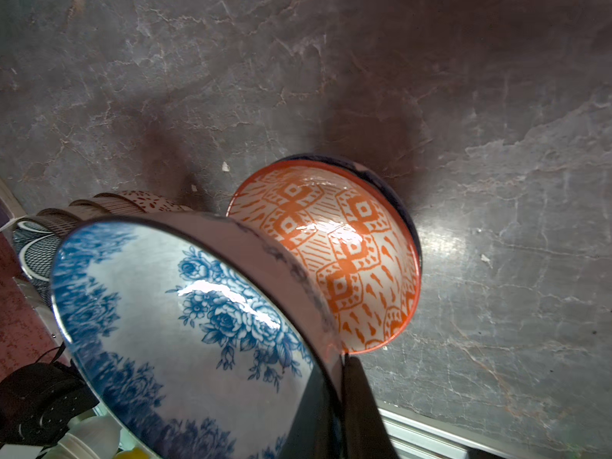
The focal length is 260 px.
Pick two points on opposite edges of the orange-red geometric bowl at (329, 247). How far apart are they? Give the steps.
Physical size ~ 10.3 cm
Edges: (275, 162), (411, 319)
Apparent size = sqrt((411 - 275)**2 + (319 - 162)**2) = 208 px
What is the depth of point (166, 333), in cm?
13.0
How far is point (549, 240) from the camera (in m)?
0.166
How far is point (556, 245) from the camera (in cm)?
16.5
